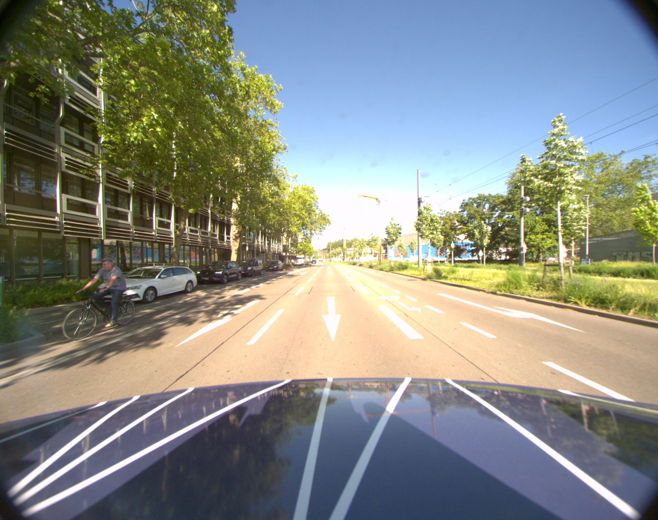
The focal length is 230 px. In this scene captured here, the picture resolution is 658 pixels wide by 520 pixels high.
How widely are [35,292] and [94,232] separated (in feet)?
31.7

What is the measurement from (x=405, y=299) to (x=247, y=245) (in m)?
34.3

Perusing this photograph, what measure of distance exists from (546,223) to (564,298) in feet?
145

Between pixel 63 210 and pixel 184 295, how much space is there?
32.4 ft

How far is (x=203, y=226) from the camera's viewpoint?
34785 mm

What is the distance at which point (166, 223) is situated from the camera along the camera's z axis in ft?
81.5

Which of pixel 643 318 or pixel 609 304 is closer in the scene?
pixel 643 318

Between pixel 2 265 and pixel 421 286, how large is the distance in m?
30.6

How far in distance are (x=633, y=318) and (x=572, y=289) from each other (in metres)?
2.85

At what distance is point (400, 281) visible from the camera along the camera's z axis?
1520 cm

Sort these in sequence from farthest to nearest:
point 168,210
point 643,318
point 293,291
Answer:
point 168,210 → point 293,291 → point 643,318

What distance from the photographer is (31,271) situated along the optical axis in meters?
19.5

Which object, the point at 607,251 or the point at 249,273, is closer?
the point at 249,273

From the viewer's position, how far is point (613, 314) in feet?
17.6

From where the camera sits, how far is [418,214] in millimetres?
22140

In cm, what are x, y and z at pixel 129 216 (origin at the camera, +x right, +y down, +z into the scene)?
(-1602, -364, 1846)

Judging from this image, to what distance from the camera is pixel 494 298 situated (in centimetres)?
847

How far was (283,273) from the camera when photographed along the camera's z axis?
2898 cm

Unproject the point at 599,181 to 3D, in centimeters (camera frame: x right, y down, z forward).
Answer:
(4836, -1455, 4152)

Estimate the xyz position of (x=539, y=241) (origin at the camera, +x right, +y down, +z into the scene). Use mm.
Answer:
(32698, -3313, 36179)

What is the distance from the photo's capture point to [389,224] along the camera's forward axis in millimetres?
27008

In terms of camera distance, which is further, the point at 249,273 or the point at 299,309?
the point at 249,273

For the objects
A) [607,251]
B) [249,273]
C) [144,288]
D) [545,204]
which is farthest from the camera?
[607,251]
